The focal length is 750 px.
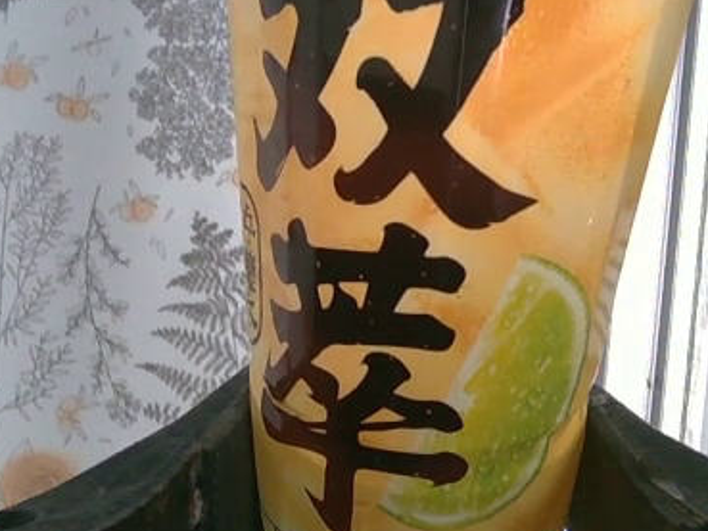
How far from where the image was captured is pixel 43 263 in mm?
394

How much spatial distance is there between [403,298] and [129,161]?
0.331 m

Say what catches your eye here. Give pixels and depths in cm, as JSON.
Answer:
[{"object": "amber bottle", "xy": [419, 207], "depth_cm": 8.4}]

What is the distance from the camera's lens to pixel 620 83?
0.081 m

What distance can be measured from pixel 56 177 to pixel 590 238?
35.8 cm

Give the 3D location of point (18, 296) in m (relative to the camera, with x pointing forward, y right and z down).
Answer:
(0.395, -0.170, 0.016)

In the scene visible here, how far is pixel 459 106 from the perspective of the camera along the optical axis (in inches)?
3.09

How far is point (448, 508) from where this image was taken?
0.329 ft

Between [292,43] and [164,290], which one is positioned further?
[164,290]

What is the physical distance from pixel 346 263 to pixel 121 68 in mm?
342

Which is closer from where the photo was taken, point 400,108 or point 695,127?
point 400,108

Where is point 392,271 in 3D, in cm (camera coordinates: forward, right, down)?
(8.7, 0.5, 0.1)

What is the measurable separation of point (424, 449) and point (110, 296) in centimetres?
32.2

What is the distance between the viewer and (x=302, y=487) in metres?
0.106

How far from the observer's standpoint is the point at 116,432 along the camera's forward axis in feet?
1.270

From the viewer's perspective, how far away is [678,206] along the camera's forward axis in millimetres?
365

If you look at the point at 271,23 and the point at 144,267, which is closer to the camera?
the point at 271,23

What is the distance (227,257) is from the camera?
15.15 inches
